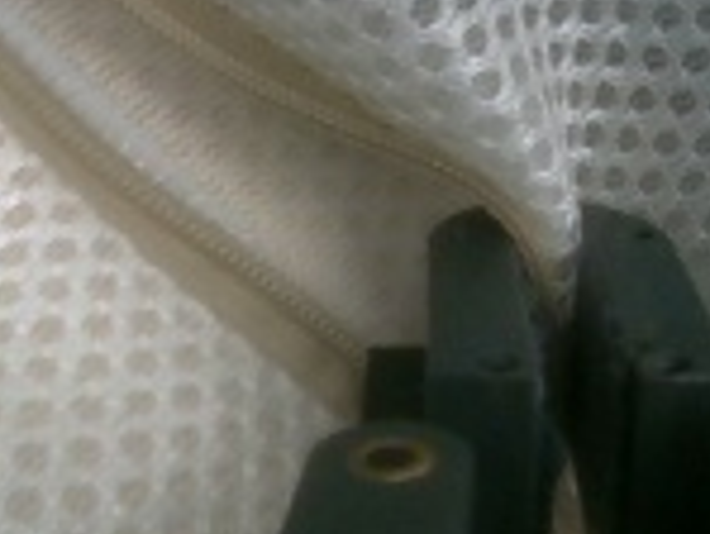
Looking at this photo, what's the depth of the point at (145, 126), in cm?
The distance between the lens and the point at (145, 126) is 10.6 cm.
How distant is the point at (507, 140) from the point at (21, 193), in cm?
Taking depth into account, the point at (21, 193) and the point at (507, 140) are 4.9 cm apart.
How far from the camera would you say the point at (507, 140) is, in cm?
Looking through the camera, the point at (507, 140) is about 9.3 cm away.
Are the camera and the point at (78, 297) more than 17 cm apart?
No
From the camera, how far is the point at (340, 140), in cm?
The photo places the point at (340, 140) at a depth of 10.7 cm.
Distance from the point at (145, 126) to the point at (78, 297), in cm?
The Euclidean distance from the point at (78, 297) to the point at (145, 126) measures 1.8 cm.
